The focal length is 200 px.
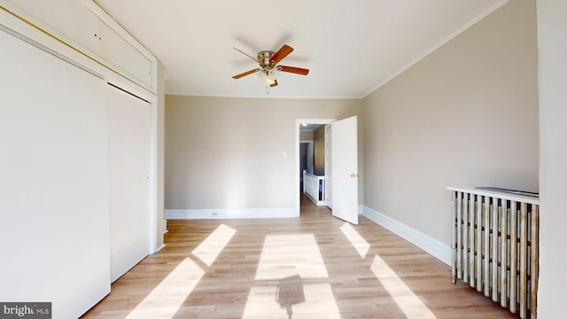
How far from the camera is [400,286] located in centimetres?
184

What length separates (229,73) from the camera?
9.90 feet

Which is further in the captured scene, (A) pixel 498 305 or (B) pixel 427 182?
(B) pixel 427 182

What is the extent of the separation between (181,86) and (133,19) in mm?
1737

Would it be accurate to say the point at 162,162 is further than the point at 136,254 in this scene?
Yes

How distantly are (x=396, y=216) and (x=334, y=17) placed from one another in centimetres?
289

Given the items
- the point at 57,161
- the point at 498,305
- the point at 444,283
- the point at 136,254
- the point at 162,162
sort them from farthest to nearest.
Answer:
the point at 162,162, the point at 136,254, the point at 444,283, the point at 498,305, the point at 57,161

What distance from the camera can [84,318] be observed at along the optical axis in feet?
4.89

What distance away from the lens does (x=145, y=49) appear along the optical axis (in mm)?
2369

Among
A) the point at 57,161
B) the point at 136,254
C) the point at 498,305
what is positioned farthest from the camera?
the point at 136,254

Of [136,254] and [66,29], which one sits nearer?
[66,29]

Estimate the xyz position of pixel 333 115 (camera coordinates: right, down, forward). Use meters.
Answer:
(1.07, -0.94, 4.26)

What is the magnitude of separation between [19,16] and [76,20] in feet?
1.45

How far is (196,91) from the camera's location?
12.6 ft

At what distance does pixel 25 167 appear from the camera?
117cm

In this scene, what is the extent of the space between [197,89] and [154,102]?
1.35 meters

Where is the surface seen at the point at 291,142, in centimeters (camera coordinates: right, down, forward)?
(18, -36, 418)

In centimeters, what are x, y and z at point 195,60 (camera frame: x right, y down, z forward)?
(-118, -132, 266)

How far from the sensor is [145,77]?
240 cm

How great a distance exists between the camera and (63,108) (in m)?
1.38

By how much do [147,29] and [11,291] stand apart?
2.27m

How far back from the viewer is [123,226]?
206 cm

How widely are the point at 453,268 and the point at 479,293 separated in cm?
24
